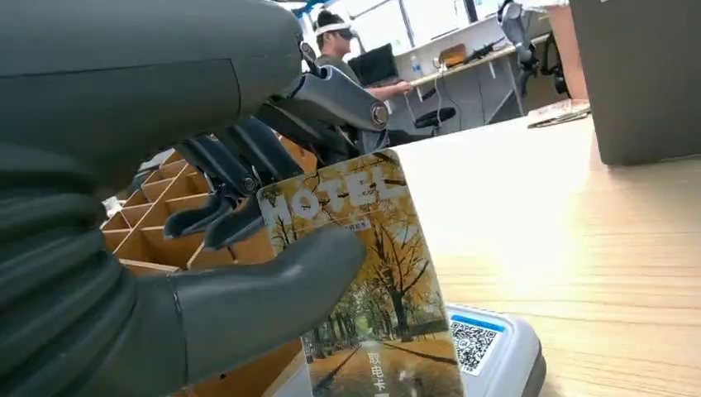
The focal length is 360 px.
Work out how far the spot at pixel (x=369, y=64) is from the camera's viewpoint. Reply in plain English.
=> The camera sees the spot at pixel (x=369, y=64) at a depth of 2.74 m.
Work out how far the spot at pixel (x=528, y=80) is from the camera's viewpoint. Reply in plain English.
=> The camera sees the spot at pixel (x=528, y=80) at a depth of 2.18 m.
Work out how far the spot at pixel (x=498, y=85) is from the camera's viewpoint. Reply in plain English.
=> The camera sees the spot at pixel (x=498, y=85) at a depth of 2.36 m.
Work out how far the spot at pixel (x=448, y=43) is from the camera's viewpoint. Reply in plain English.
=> The camera sees the spot at pixel (x=448, y=43) at a depth of 2.60 m.
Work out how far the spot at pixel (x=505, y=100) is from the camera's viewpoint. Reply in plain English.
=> The camera sees the spot at pixel (x=505, y=100) at a depth of 2.32 m.
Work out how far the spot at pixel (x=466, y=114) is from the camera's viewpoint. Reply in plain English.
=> The camera sees the spot at pixel (x=466, y=114) at a depth of 2.53 m.
